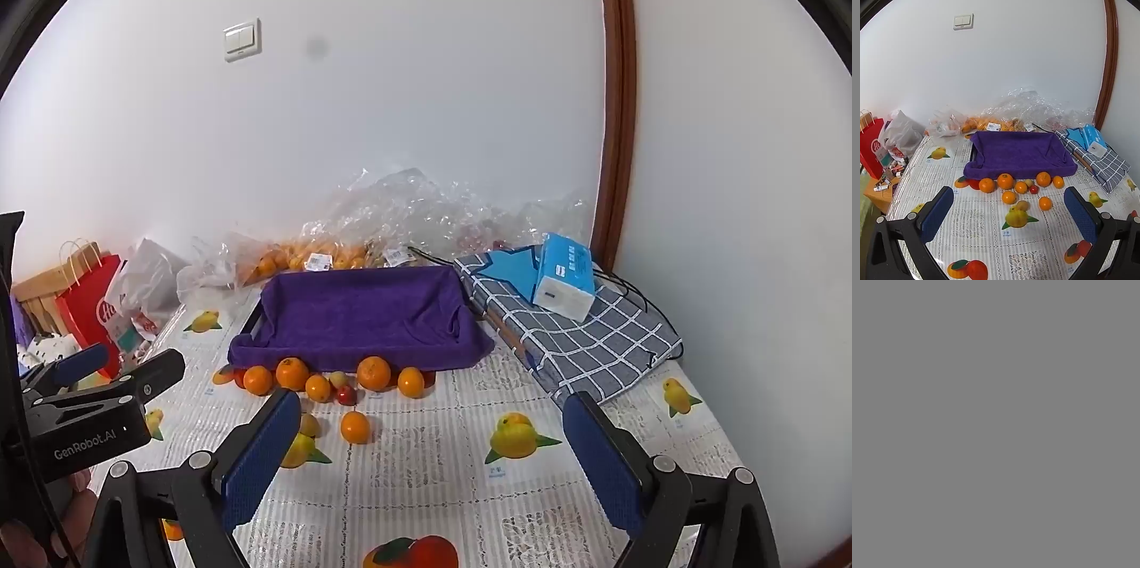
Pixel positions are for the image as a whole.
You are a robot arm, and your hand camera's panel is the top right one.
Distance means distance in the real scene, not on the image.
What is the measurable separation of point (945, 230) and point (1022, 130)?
470 mm

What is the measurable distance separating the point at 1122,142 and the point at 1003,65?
738 mm

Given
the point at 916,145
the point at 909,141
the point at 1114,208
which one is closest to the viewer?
the point at 1114,208

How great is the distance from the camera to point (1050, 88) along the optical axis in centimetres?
60.1

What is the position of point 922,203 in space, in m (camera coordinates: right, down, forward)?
(-0.210, 0.163, 0.276)

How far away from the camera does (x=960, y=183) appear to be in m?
0.345

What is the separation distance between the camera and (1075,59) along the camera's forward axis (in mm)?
513

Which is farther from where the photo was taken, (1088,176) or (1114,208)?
(1088,176)

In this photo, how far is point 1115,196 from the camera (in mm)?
282

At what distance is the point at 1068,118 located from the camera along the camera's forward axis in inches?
25.06

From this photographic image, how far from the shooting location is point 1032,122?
0.593 m

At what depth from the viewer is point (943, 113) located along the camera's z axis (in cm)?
42.8

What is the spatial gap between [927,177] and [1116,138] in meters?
0.914

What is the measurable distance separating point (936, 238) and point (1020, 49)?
727 millimetres

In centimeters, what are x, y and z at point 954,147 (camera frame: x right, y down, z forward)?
(-17.5, 2.4, 48.7)

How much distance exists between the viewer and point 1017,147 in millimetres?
490

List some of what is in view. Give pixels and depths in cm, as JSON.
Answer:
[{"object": "counter", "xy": [976, 217], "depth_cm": 26.2}, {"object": "purple-lined tray", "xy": [1020, 150], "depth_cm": 47.2}]

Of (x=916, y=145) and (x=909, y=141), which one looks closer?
(x=909, y=141)
